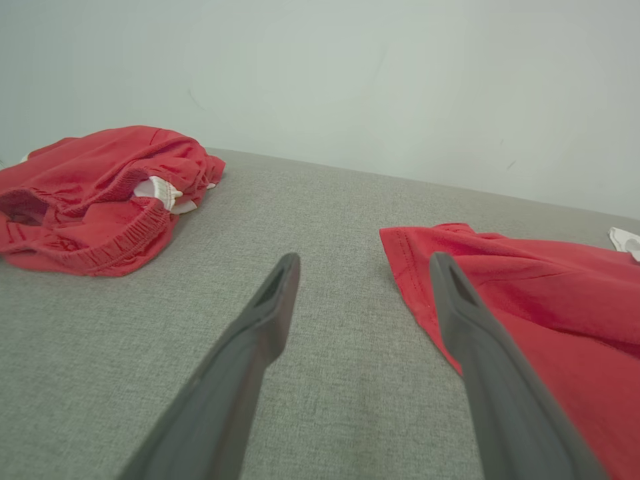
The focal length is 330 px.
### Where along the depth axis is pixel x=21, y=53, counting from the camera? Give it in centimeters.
62.4 cm, roughly.

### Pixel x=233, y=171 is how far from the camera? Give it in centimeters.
It's 40.1 cm away.

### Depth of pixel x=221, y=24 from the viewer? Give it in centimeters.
It's about 54.1 cm away.

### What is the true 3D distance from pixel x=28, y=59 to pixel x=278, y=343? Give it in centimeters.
It comes to 82.7 cm.

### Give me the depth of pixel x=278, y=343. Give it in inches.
Its depth is about 3.4 in.

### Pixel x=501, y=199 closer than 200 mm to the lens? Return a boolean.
False

